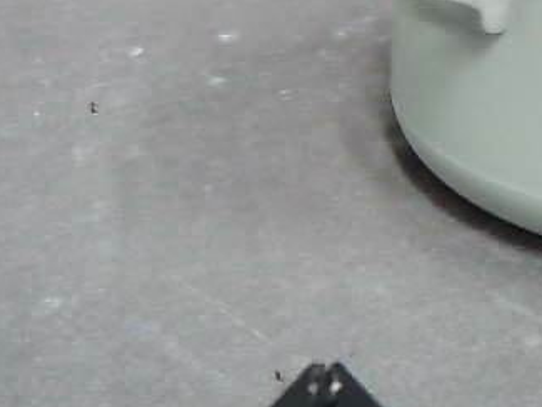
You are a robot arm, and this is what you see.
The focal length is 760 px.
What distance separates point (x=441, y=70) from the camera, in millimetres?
About 293 mm.

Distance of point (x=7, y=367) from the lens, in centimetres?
About 30 cm.

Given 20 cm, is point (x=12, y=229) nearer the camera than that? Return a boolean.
False

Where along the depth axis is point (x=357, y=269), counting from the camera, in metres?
About 0.32 m.

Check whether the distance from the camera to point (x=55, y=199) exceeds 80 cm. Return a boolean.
False

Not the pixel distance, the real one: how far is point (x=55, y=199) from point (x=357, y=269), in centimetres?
About 17 cm.

